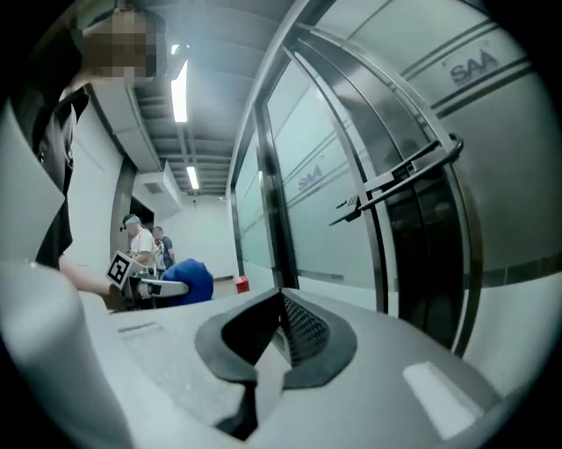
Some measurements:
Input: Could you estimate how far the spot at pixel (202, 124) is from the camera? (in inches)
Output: Around 66.2in.
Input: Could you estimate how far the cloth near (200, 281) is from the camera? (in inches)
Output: Around 8.4in.
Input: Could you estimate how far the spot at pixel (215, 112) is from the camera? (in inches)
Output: Around 60.9in.
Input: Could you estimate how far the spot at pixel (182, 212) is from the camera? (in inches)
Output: Around 134.9in.
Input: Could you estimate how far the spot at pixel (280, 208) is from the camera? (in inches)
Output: Around 37.2in.
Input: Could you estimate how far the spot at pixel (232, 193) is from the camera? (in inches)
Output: Around 109.9in.
